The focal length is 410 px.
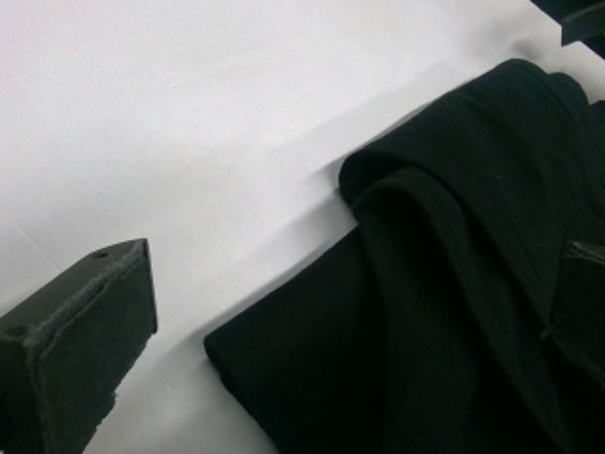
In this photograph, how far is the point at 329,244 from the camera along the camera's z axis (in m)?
0.160

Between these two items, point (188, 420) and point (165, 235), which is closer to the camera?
point (188, 420)

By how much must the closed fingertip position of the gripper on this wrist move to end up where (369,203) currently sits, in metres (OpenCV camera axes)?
(0.010, -0.016, 0.029)

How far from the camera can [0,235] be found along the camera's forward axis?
11.6 cm

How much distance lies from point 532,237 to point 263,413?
0.437ft

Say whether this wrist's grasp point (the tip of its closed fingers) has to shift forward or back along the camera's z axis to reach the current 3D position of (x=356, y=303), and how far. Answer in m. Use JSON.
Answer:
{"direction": "forward", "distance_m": 0.020}

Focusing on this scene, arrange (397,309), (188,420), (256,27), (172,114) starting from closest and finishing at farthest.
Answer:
(188,420), (397,309), (172,114), (256,27)

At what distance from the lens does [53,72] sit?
0.154 metres

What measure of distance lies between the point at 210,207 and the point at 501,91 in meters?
0.184

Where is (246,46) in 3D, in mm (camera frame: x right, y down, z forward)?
(-28, -92, 209)

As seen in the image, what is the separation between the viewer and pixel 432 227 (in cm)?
13.8

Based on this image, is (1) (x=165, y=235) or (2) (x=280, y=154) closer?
(1) (x=165, y=235)

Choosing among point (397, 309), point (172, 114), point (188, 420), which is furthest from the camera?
point (172, 114)

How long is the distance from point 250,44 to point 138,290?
0.549 ft

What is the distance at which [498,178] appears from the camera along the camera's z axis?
17.9 centimetres

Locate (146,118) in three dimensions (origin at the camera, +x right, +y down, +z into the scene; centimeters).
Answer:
(-6.0, -4.2, 15.9)

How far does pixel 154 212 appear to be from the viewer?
138mm

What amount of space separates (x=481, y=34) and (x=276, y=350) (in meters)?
0.355

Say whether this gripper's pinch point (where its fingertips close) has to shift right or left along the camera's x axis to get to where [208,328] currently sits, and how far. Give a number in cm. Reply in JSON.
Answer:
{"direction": "left", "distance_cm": 4.1}

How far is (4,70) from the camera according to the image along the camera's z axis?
14.6cm

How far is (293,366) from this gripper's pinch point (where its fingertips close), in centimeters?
3.5

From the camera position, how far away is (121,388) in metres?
0.108

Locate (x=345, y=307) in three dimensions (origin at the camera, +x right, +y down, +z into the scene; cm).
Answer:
(1.4, 2.6, 13.1)

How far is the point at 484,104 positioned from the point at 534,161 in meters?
0.042

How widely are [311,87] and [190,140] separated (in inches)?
3.10

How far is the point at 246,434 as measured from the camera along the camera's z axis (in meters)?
0.113

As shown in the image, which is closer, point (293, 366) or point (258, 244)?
point (293, 366)
